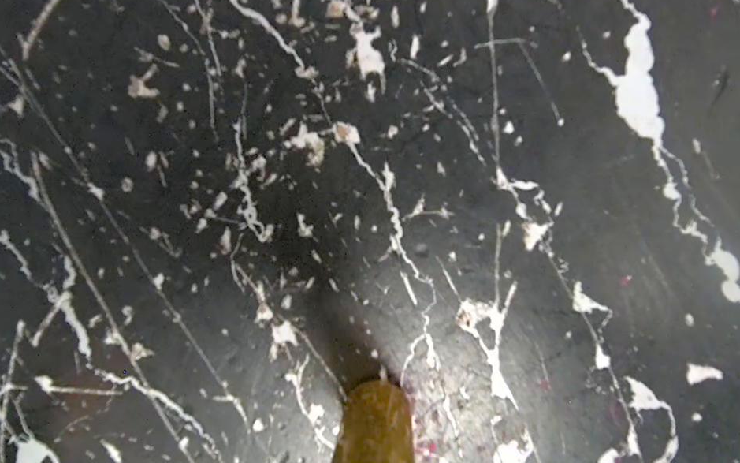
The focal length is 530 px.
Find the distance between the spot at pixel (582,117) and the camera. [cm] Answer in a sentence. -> The z-distance from the camera to the spot at pixel (582,117) is 13.0 centimeters.
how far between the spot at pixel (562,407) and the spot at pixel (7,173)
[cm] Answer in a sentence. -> The direct distance between the spot at pixel (562,407) and the spot at pixel (7,173) works out to 14.9 centimeters.
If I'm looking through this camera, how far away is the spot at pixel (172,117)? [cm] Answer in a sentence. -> From where the picture was taken, the spot at pixel (172,117) is about 11.9 centimeters away.
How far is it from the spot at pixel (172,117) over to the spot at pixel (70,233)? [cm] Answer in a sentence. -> The vector from the spot at pixel (172,117) to the spot at pixel (70,233) has a length of 3.5 centimeters.
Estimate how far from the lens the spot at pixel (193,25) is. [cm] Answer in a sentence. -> Seen from the camera, the spot at pixel (193,25) lies at a depth of 11.5 centimeters.
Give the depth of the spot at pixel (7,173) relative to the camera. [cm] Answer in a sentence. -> In this image, the depth of the spot at pixel (7,173) is roughly 11.8 centimeters.
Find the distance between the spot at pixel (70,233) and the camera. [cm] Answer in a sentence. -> From the viewpoint of this photo, the spot at pixel (70,233) is 12.3 centimeters away.
